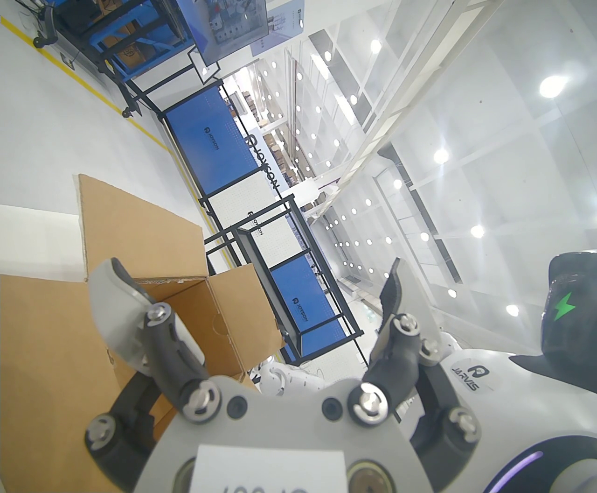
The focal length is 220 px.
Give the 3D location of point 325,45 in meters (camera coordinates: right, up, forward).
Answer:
(0.863, 4.359, 4.539)

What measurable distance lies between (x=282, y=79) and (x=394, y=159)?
3.503 metres

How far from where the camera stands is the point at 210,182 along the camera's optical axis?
3270 millimetres

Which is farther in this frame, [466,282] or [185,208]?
[466,282]

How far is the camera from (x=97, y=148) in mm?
1619

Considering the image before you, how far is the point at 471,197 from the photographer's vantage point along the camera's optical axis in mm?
4507

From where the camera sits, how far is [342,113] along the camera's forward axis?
5834mm

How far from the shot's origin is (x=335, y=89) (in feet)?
17.510

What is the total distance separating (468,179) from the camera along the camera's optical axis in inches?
174.38

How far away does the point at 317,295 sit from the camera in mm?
3257

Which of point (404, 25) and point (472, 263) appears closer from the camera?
point (404, 25)

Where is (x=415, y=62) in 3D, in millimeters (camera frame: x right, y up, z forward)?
(2397, 3452, 3857)

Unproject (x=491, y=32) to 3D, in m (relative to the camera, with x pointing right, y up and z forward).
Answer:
(3.334, 3.516, 3.114)

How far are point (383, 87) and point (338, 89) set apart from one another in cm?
116.4

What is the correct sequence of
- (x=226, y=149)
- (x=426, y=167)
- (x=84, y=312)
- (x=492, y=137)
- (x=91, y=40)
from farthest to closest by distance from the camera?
(x=426, y=167), (x=492, y=137), (x=226, y=149), (x=91, y=40), (x=84, y=312)

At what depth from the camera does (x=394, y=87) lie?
14.602 ft

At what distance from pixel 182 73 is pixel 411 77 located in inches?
160.41

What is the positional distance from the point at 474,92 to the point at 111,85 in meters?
5.654

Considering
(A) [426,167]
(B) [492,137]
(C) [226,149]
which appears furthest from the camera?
(A) [426,167]

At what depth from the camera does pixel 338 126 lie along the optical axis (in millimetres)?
6144

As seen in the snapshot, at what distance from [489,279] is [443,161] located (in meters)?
2.892

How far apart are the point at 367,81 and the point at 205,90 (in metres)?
3.644
